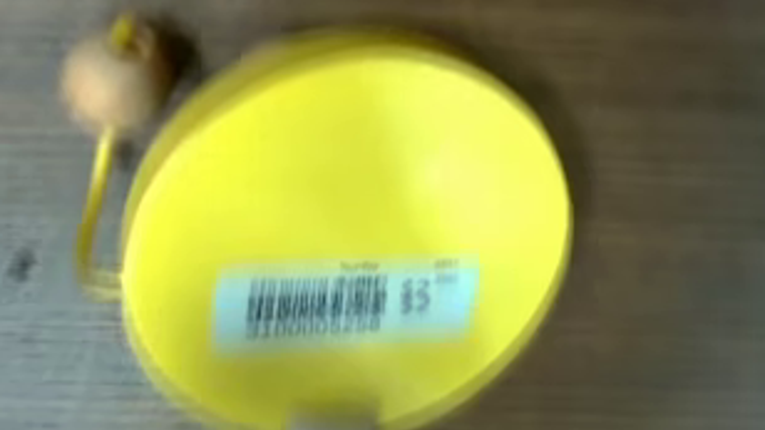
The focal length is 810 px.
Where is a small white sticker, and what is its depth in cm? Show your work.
Position in the image: (291, 306)
Edges: (215, 311), (475, 295)
Size in the image = √((475 − 215)² + (311 − 295)²) = 260 px
Physical size ≈ 3.0 cm
Distance = focal length × physical size / size in the image = 810 × 3.0 / 260 = 9.3 cm
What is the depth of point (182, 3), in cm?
9.2
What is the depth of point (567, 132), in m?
0.098
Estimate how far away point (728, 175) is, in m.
0.100
